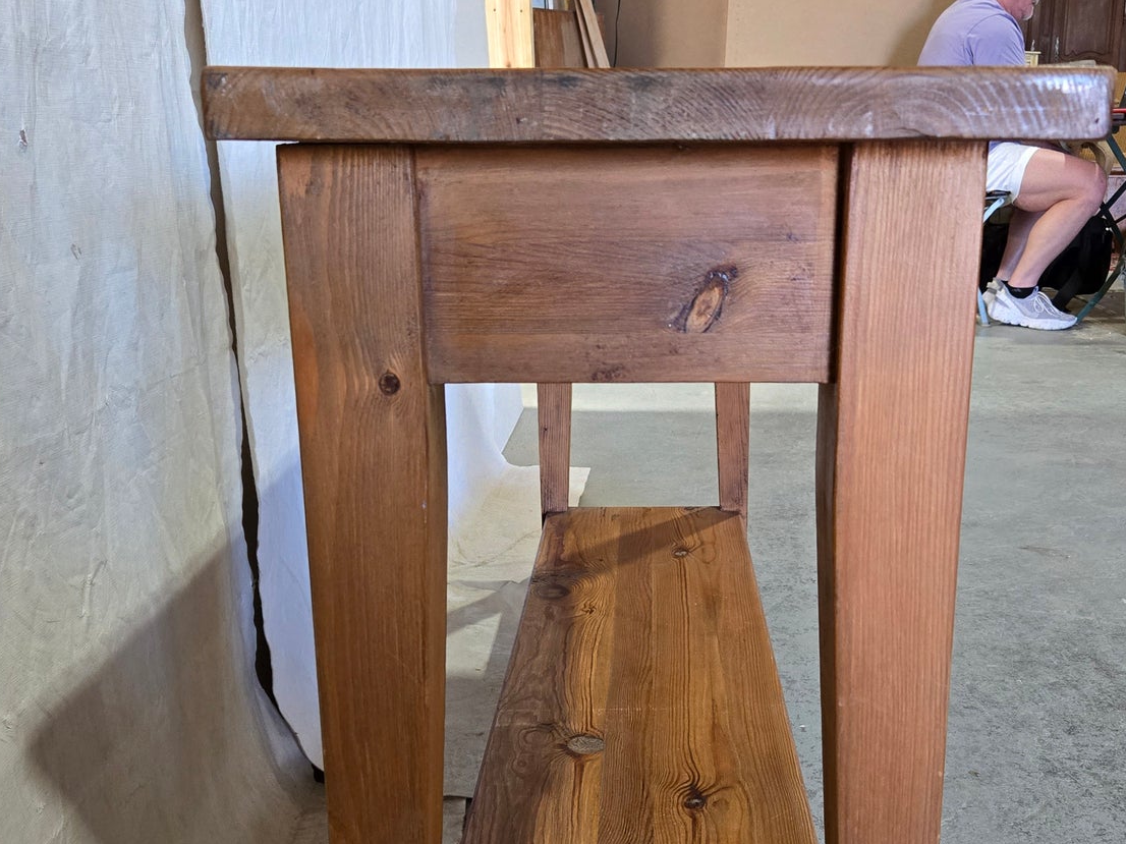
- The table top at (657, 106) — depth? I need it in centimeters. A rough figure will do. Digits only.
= 73
